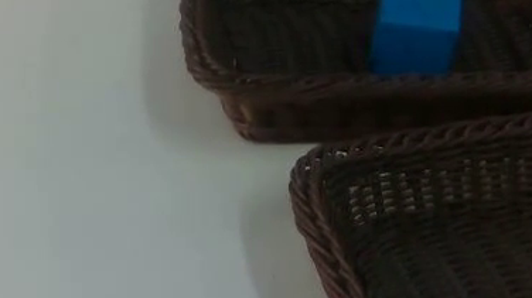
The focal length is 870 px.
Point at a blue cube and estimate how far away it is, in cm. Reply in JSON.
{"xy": [418, 23], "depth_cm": 54.7}
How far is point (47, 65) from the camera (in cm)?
63.3
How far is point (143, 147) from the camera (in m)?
0.575
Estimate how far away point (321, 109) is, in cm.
53.2
